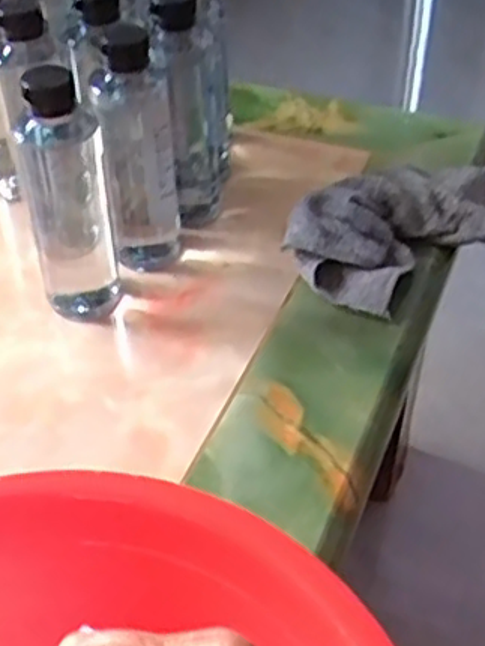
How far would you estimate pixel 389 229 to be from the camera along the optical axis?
25.77 inches

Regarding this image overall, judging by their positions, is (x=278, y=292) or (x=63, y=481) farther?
(x=278, y=292)

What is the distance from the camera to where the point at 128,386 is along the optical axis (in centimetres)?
57.0

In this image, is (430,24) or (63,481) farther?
(430,24)

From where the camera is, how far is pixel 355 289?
0.628m

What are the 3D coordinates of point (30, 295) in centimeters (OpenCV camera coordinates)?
(-15.8, -2.1, 63.2)

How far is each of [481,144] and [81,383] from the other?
42.7 centimetres

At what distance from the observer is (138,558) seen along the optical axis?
393 millimetres

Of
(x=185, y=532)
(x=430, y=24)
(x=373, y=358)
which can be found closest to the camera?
(x=185, y=532)

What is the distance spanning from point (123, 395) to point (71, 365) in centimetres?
5.2

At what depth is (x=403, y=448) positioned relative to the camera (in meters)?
1.104

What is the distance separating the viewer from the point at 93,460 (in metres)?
0.515

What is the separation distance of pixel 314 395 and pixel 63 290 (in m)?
0.195

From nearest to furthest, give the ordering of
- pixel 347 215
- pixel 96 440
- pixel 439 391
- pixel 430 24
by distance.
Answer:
pixel 96 440 → pixel 347 215 → pixel 439 391 → pixel 430 24

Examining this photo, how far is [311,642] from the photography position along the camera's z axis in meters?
0.352

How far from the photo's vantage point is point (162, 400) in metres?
0.555

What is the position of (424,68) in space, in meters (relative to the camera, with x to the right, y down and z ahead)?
(0.554, -0.775, 2.667)

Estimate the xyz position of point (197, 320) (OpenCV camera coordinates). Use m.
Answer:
(-0.033, -0.001, 0.619)

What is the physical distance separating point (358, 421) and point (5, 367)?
9.76 inches

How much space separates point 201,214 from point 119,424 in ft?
0.719

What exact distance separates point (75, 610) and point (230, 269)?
323 mm

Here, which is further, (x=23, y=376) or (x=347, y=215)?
(x=347, y=215)

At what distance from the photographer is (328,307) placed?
0.625 meters
